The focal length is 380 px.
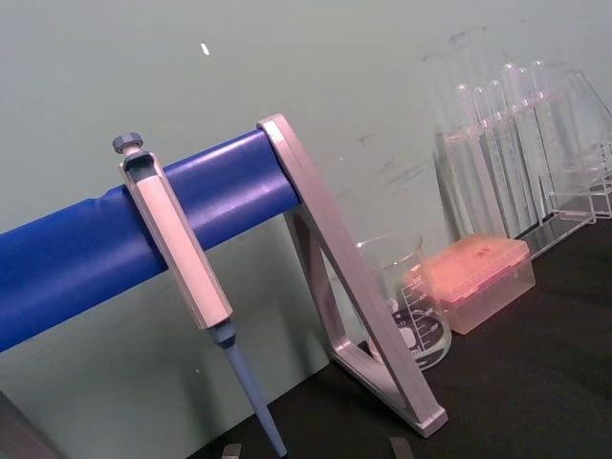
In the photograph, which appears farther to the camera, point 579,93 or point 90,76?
point 579,93

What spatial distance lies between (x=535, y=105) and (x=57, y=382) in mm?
746

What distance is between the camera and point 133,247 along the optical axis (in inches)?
9.81

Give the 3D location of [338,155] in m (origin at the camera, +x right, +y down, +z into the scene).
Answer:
(0.041, -0.091, 0.502)

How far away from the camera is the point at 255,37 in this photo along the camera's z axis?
0.448m

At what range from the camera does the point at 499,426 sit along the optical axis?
1.106 ft

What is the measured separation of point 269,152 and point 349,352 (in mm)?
289

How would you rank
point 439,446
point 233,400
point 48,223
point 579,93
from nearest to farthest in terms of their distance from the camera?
point 48,223 → point 439,446 → point 233,400 → point 579,93

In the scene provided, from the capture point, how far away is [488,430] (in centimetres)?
33.7

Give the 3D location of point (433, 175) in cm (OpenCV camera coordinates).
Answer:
(19.0, -7.3, 56.6)

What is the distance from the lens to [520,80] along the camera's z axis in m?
0.596

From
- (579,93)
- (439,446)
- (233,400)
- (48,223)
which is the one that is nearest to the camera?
(48,223)

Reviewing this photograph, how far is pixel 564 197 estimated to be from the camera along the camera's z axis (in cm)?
61.5

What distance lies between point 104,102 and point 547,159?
645mm

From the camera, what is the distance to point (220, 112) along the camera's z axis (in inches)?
17.39

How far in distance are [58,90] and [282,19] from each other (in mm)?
262

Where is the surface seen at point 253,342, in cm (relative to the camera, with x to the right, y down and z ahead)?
(-6.7, 14.9, 47.1)

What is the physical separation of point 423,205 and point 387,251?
0.351ft

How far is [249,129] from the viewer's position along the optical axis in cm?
45.6

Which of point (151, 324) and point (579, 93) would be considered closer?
point (151, 324)

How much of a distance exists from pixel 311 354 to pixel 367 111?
1.099 ft

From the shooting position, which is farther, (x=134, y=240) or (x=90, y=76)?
(x=90, y=76)

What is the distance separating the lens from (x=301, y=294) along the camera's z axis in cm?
48.7
